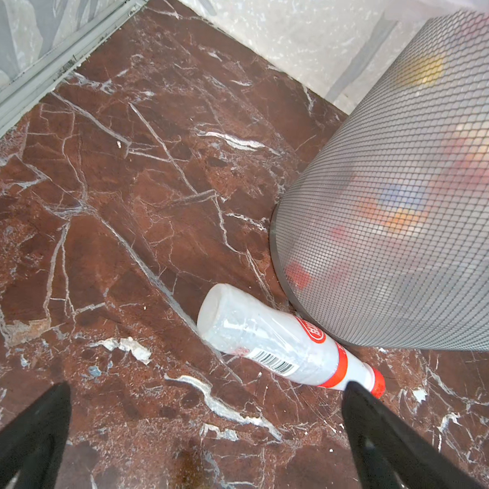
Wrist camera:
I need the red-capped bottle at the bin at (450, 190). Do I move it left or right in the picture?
right

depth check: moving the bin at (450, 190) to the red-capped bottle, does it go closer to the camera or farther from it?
farther

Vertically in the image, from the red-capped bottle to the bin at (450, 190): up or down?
up

